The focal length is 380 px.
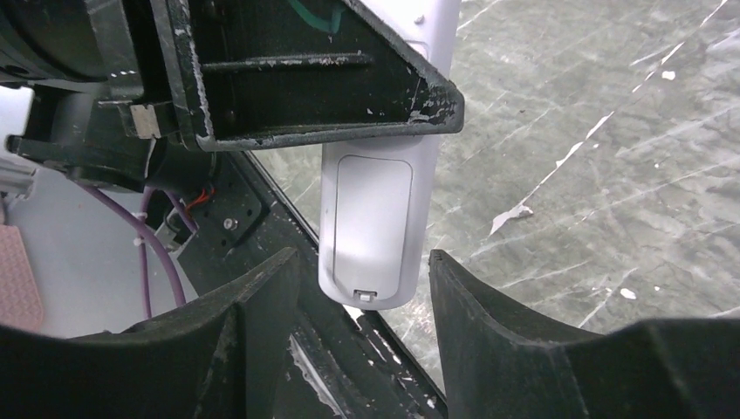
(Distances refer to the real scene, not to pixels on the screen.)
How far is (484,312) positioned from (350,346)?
235mm

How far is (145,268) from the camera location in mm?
405

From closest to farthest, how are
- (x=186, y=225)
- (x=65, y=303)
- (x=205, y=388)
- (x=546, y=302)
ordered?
(x=205, y=388), (x=546, y=302), (x=186, y=225), (x=65, y=303)

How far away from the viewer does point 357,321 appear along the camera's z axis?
0.979 ft

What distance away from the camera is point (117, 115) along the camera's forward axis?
0.277m

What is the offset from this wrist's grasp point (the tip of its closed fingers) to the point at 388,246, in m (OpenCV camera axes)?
(0.010, -0.003, 0.000)

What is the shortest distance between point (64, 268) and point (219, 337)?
1.771 feet

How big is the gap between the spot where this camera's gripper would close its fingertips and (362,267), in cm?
0.7

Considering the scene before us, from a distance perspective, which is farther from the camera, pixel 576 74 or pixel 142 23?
pixel 576 74

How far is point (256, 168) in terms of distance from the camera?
0.369 meters

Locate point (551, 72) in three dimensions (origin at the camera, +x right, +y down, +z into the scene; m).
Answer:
(0.127, -0.098, 0.272)

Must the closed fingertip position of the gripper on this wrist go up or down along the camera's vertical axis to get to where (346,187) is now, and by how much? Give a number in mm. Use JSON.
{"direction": "up", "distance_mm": 26}

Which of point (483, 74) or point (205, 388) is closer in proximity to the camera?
point (205, 388)

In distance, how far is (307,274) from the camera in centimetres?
32.5

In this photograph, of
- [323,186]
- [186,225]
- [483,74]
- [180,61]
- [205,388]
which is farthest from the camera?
[186,225]

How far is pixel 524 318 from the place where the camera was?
78mm

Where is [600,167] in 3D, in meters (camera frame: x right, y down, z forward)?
(0.148, -0.027, 0.248)

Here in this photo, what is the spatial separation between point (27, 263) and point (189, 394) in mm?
623

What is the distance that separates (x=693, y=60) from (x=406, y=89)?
0.760 feet

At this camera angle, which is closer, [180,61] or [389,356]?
[180,61]

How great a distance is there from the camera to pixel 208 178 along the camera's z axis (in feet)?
1.226

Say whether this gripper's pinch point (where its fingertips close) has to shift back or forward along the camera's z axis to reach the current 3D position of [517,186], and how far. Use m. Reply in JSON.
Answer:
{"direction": "forward", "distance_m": 0.119}

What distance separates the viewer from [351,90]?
0.390ft

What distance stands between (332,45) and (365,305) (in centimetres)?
10.3

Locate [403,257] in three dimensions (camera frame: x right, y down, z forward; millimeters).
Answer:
(11, 20, 151)

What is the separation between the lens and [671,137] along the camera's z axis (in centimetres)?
23.5

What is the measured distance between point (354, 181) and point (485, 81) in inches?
7.74
